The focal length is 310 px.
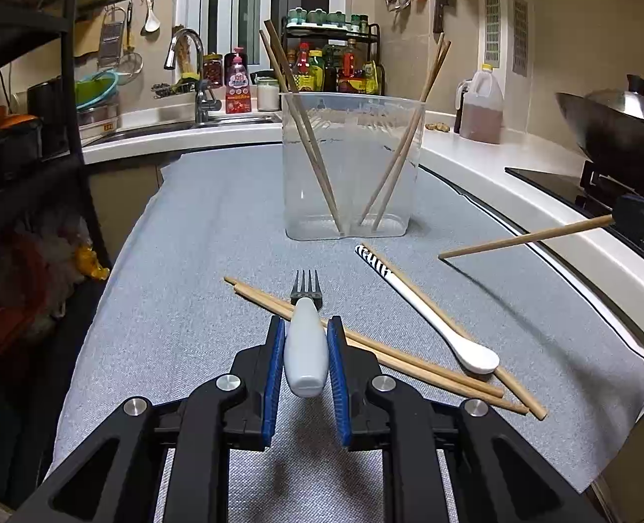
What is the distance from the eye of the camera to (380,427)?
0.066m

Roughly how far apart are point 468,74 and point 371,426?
1.128m

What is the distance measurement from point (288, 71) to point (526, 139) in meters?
0.994

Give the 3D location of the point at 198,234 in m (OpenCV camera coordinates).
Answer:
(-0.143, -0.031, 0.332)

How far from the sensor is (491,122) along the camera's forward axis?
0.743 meters

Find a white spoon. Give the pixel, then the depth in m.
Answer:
(431, 317), 0.223 m

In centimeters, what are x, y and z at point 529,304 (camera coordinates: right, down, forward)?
(19.8, 4.3, 24.1)

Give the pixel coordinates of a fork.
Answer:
[306,287]

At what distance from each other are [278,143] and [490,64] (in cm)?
77.7

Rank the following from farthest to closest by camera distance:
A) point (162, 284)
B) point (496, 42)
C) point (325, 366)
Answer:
point (496, 42), point (162, 284), point (325, 366)

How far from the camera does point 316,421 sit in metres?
0.156

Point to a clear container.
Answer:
(351, 163)

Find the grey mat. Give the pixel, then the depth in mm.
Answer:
[207,233], 332 mm

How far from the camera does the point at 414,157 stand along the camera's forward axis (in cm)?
30.6

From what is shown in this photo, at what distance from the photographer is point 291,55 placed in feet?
3.292

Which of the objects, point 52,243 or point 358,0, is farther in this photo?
point 358,0

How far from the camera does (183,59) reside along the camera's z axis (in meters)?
0.993

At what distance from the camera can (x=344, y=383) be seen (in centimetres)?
8.3

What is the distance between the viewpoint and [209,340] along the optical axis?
201 millimetres

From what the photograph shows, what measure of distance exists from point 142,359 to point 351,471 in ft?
0.498

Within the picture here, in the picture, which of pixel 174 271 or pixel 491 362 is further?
pixel 174 271
